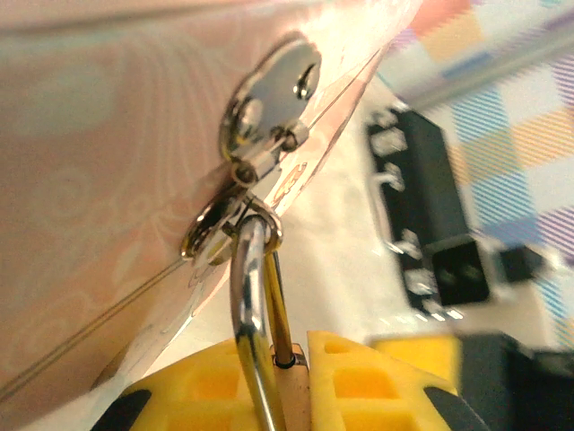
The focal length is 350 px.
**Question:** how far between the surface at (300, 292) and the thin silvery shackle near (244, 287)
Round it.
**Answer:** In the real scene, the surface at (300, 292) and the thin silvery shackle near (244, 287) are separated by 0.26 m, point to point.

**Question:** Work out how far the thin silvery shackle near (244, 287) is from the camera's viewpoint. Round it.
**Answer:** The z-distance from the camera to the thin silvery shackle near (244, 287) is 0.06 m.

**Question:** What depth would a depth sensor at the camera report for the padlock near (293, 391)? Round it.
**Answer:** The padlock near (293, 391) has a depth from the camera of 0.07 m.

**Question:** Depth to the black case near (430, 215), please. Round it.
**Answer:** The black case near (430, 215) has a depth from the camera of 0.46 m.

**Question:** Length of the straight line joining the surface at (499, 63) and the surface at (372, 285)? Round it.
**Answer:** Between the surface at (499, 63) and the surface at (372, 285), the distance is 0.54 m.

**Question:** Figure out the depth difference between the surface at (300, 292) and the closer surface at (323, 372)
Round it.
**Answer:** Relative to the camera, the surface at (300, 292) is deeper than the surface at (323, 372) by 0.24 m.

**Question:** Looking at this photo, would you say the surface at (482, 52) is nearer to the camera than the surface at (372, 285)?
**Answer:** No.

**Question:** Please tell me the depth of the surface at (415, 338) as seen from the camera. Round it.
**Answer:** The estimated depth of the surface at (415, 338) from the camera is 0.16 m.

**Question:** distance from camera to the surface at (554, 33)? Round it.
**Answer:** From where the picture was taken, the surface at (554, 33) is about 0.61 m away.

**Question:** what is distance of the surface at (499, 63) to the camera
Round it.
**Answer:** The z-distance from the camera to the surface at (499, 63) is 0.66 m.

